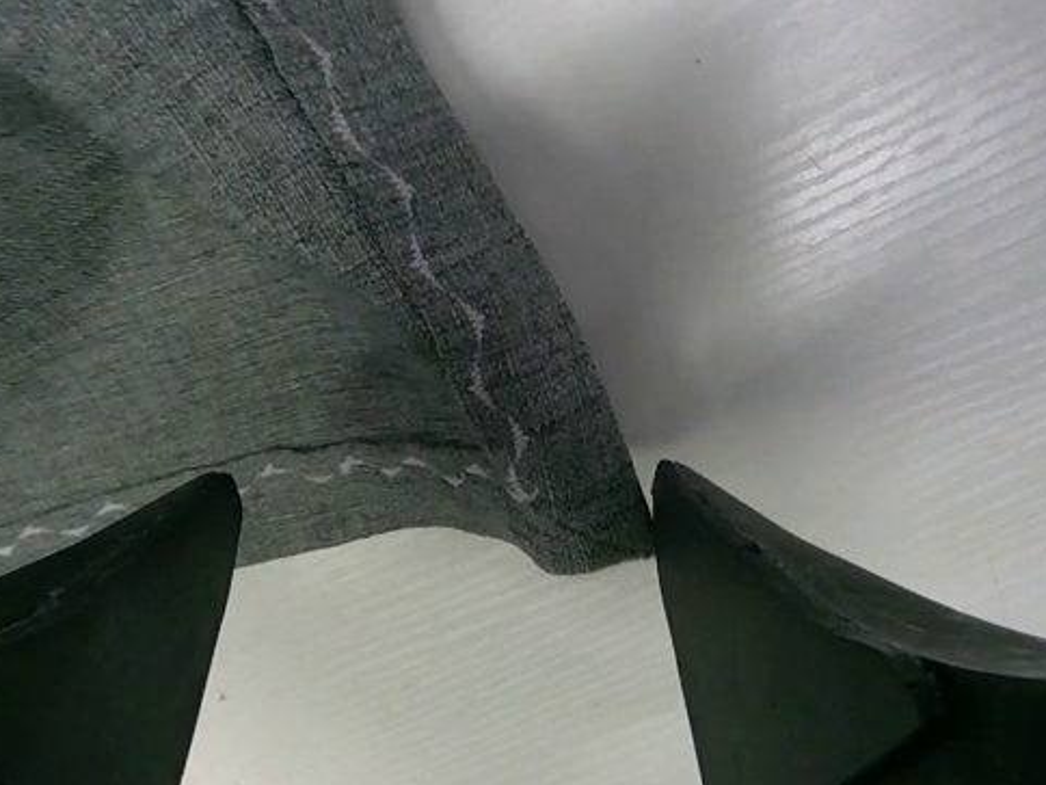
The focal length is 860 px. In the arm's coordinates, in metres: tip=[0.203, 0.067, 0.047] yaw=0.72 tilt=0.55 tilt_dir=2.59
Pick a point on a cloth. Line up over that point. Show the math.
Cloth: pixel (139, 210)
Spot straight below the gripper: (463, 447)
Error right in the picture ≈ -0.061 m
Error up in the picture ≈ 0.046 m
Picture right, in the arm's axes = (cos(yaw), sin(yaw)) = (cos(0.72), sin(0.72)) = (0.752, 0.659)
Picture up, in the arm's axes = (-sin(yaw), cos(yaw)) = (-0.659, 0.752)
Move = error right * picture right + error up * picture up = -0.061 * (0.752, 0.659) + 0.046 * (-0.659, 0.752) = (-0.076, -0.006) m
New position = tip + move = (0.203, 0.067) + (-0.076, -0.006) = (0.127, 0.061) m
Distance to move = sqrt((-0.076)^2 + (-0.006)^2) = 0.076 m
Lined up to begin with (within 0.02 m)? 0.076 >= 0.02, so no
